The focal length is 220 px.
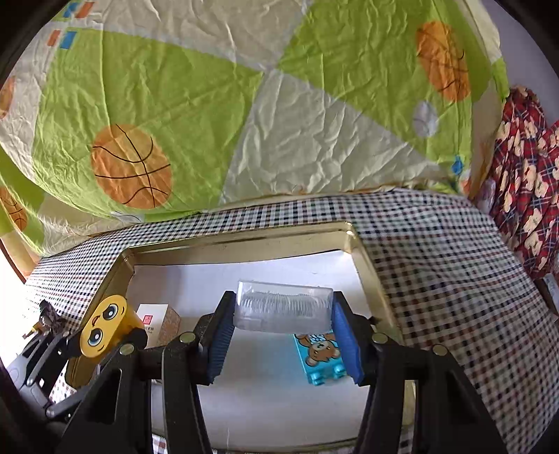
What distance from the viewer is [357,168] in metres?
0.308

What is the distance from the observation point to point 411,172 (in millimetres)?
313

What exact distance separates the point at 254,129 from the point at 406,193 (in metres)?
0.263

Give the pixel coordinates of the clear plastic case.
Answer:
(283, 306)

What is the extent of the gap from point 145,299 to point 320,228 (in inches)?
8.76

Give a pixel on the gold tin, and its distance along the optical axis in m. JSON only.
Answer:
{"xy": [224, 244], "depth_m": 0.233}

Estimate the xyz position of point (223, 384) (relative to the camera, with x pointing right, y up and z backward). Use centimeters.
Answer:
(-4.8, -11.7, -14.1)

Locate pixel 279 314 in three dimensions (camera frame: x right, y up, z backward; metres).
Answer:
(-0.001, -0.038, -0.104)

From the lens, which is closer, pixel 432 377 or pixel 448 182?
pixel 432 377

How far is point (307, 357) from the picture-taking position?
0.411ft

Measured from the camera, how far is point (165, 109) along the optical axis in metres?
0.220

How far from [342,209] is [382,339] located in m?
0.261

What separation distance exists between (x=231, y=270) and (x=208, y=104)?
0.713ft

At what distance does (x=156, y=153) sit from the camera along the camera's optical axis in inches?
10.10

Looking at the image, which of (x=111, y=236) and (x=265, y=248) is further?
(x=111, y=236)

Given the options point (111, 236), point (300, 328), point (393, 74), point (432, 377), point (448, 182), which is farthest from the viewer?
point (111, 236)

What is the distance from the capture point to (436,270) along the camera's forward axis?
20.3 centimetres

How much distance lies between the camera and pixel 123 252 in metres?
0.224

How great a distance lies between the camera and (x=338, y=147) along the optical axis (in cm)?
28.5
